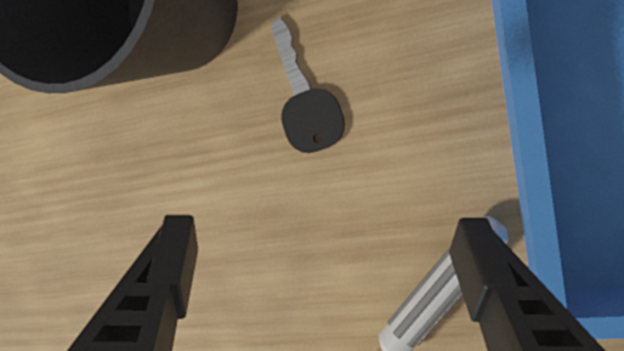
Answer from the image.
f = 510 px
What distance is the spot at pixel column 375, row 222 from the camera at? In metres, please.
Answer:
The depth is 0.212 m.
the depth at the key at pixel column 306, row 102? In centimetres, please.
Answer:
Roughly 21.0 cm from the viewpoint.
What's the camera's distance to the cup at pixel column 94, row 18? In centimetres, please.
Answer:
20.8 cm from the camera.
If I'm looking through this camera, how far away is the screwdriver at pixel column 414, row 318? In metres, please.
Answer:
Around 0.198 m.
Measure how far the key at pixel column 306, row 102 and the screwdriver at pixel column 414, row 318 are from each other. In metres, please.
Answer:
Approximately 0.096 m.
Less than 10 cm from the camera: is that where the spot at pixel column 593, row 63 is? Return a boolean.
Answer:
false
